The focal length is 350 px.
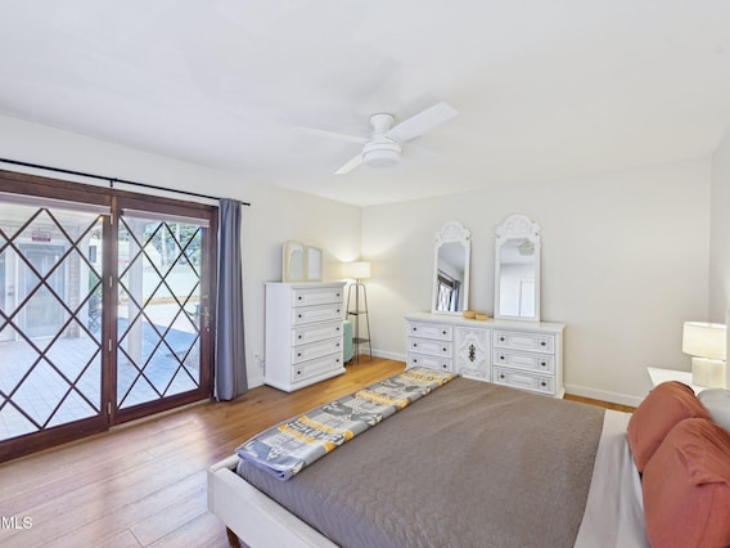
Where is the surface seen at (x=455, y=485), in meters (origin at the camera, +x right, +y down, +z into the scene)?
(0.35, 0.83, 1.40)

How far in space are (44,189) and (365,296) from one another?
4093 millimetres

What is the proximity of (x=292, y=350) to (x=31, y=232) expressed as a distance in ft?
8.08

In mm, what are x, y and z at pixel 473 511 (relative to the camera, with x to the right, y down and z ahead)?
(376, 827, 1251)

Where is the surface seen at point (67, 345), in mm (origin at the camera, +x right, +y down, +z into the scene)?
(-2388, 571, 2736)

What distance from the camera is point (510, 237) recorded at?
14.2 feet

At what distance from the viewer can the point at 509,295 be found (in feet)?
14.0

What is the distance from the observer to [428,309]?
5074mm

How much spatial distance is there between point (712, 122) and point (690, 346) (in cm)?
157

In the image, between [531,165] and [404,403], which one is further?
[531,165]

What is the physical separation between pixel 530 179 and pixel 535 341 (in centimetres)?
180

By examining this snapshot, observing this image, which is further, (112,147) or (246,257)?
(246,257)

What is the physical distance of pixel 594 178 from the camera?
3847 mm

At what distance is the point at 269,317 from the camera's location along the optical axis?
414cm

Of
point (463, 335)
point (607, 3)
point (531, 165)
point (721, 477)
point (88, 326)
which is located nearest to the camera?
point (721, 477)

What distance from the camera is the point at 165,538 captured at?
1763 millimetres

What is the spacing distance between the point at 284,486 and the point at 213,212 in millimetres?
2977

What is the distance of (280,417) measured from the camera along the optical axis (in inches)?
127

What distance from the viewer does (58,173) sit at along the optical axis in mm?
2612

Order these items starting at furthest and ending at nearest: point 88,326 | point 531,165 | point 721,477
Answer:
point 531,165 > point 88,326 > point 721,477

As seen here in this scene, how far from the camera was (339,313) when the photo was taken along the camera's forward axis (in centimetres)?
458

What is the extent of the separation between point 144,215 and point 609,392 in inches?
194

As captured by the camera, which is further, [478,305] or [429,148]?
[478,305]
